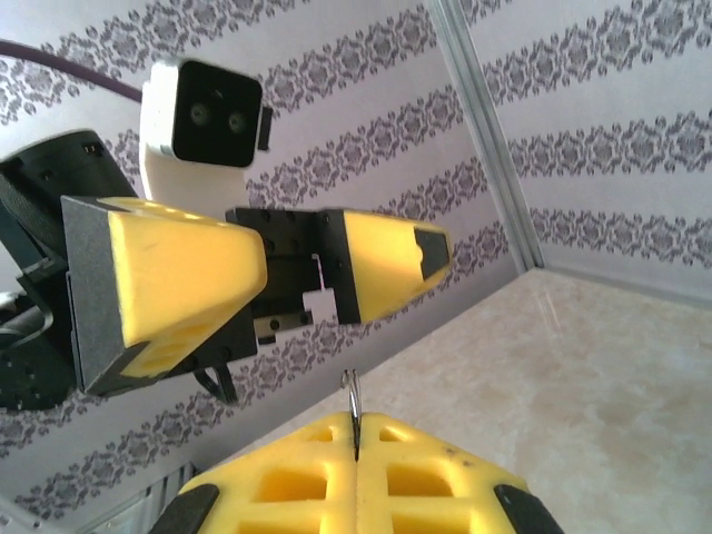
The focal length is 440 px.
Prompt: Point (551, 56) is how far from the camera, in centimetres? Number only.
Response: 60.8

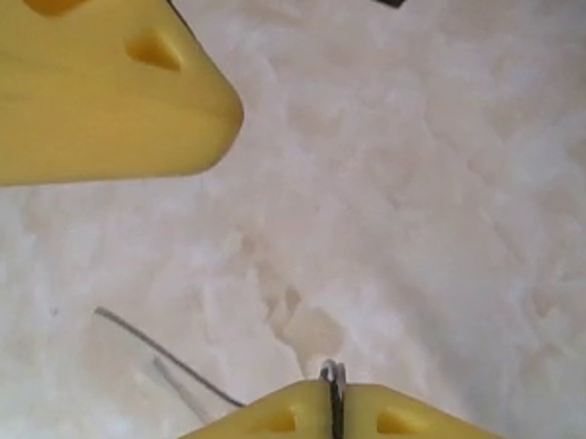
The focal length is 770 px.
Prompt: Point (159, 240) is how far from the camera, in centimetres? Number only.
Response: 40.1

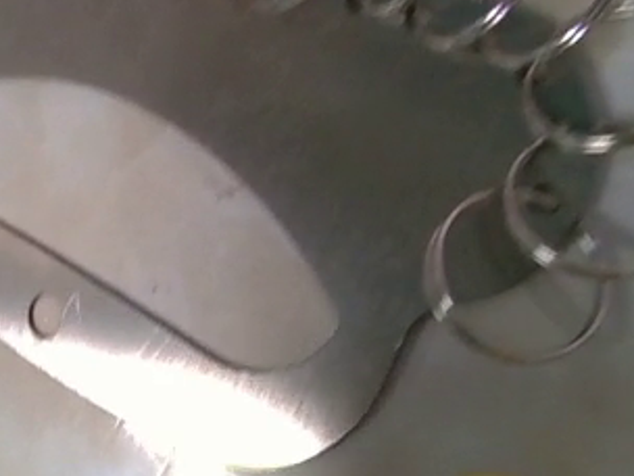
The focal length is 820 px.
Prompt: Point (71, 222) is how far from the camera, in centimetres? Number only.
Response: 14.6

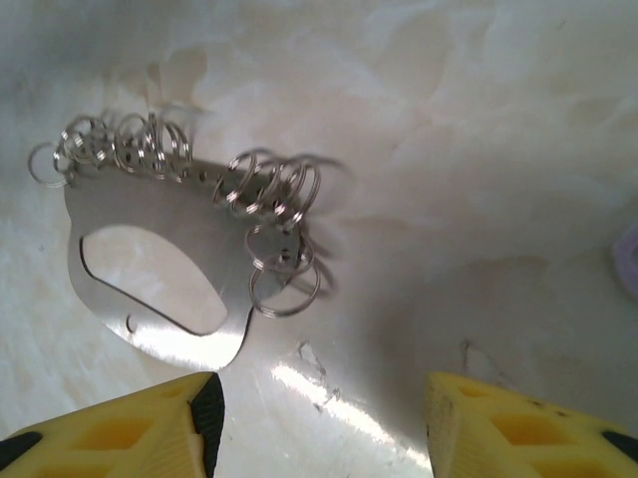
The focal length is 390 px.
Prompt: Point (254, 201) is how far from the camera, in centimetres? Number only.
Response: 14.1

